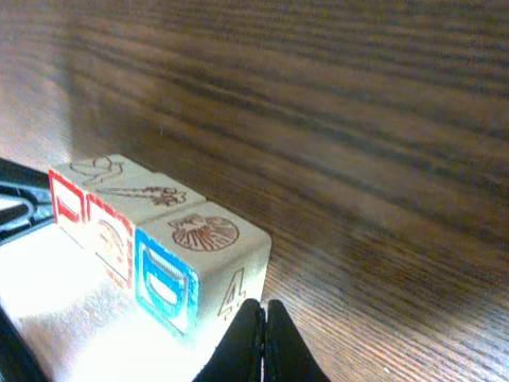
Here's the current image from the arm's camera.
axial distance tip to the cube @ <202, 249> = 0.010 m
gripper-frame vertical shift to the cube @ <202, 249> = up 0.015 m
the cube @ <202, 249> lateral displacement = left 0.017 m
